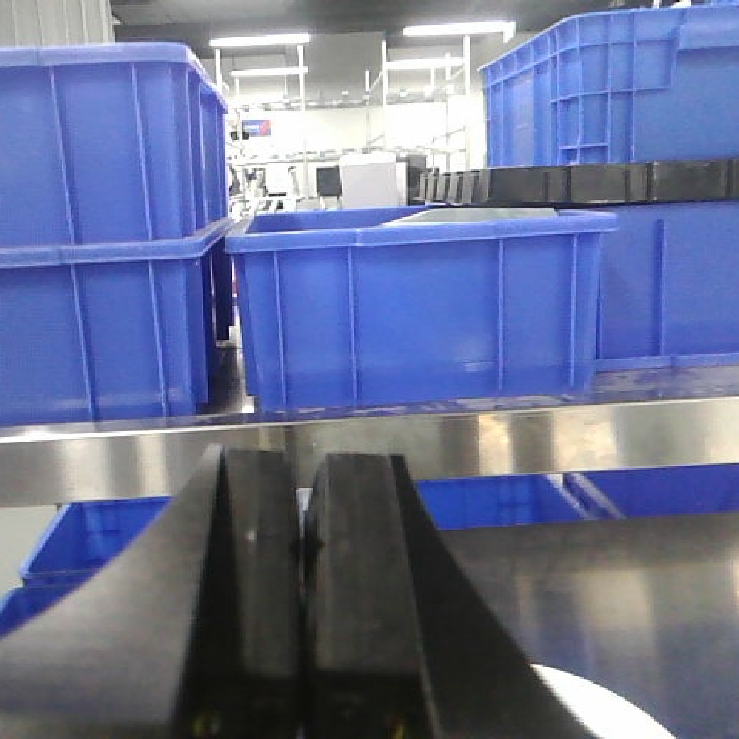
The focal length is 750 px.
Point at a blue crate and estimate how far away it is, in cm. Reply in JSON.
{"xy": [359, 314], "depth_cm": 68.8}
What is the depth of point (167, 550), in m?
0.085
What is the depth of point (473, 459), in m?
0.642
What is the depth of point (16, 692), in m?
0.056
